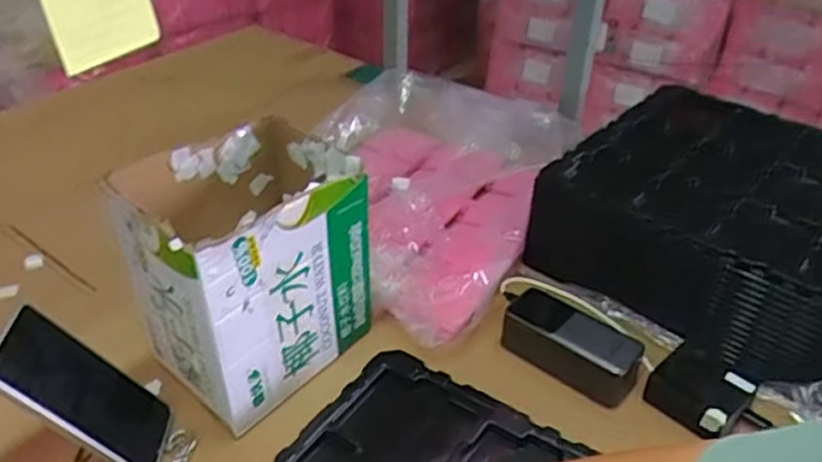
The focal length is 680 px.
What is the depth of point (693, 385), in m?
0.620
